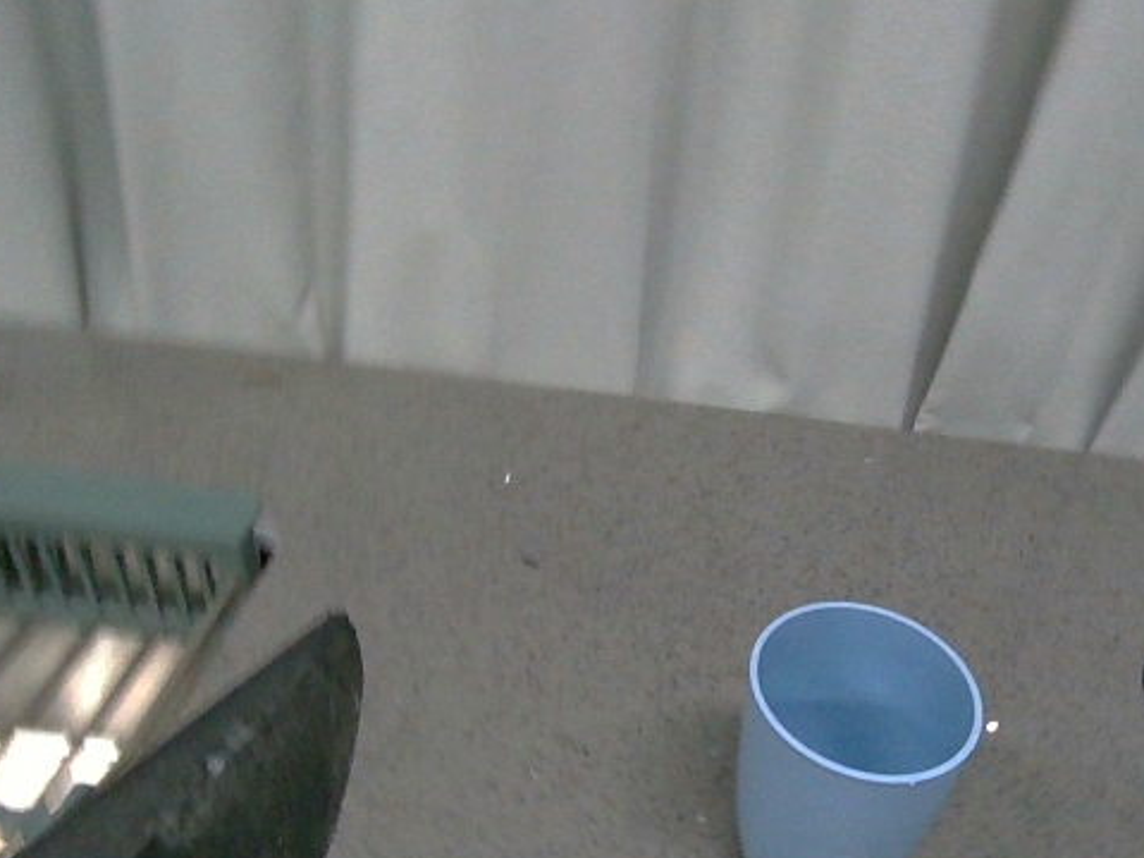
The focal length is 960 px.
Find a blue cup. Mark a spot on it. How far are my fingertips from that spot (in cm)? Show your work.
Where the fingertips would meet: pixel (736, 650), depth ≈ 10.2 cm
Blue cup: pixel (863, 720), depth ≈ 37.8 cm
Ahead = object depth - fingertip depth = 37.8 - 10.2 = 27.6 cm
Right of the fingertips ≈ 7.5 cm
Down from the fingertips ≈ 8.6 cm
Distance = sqrt(ahead^2 + right^2 + down^2) = sqrt(27.6^2 + 7.5^2 + 8.6^2) = 29.9 cm
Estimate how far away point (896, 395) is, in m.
0.650
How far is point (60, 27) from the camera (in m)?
0.567
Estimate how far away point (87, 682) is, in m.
0.461
